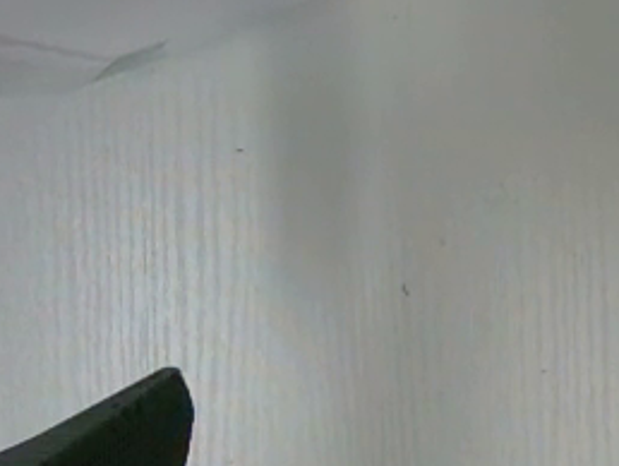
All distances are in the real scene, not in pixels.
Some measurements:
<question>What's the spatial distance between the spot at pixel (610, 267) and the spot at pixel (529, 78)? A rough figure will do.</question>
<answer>~3 in</answer>
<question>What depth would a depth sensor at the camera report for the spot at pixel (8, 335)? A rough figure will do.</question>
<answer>~12 in</answer>
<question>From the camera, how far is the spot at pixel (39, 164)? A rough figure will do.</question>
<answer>~12 in</answer>
